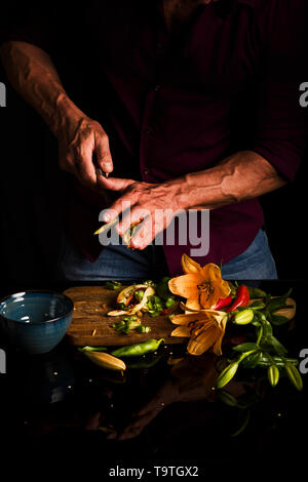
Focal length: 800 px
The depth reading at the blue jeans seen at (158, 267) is 1.59 m.
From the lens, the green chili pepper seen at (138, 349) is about 1.22 m away.
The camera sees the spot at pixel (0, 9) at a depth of 2.00 m.
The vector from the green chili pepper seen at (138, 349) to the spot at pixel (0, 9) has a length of 1.14 m.
